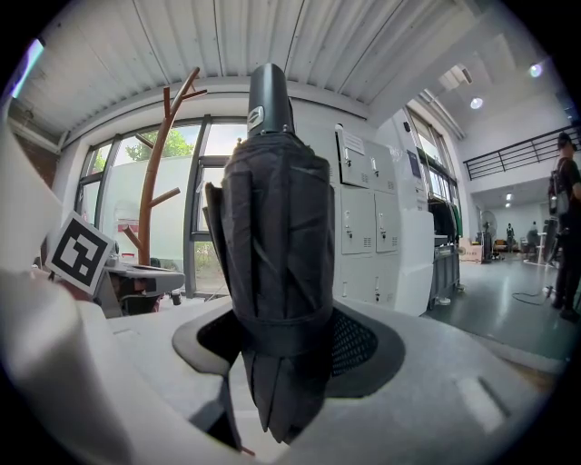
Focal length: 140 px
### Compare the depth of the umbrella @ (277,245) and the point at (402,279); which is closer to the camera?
the umbrella @ (277,245)

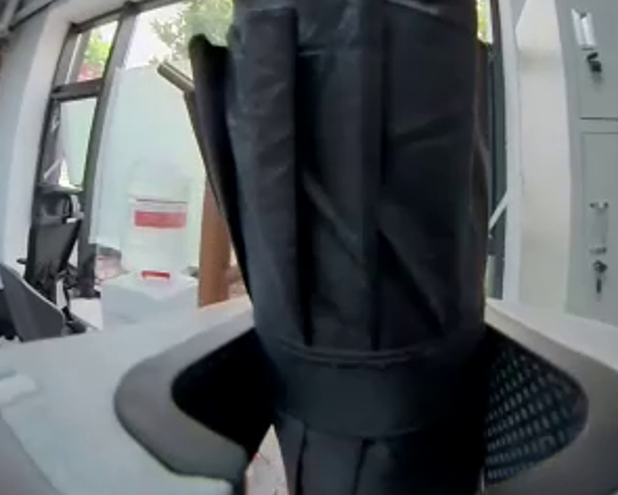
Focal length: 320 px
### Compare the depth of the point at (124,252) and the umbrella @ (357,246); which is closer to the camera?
the umbrella @ (357,246)

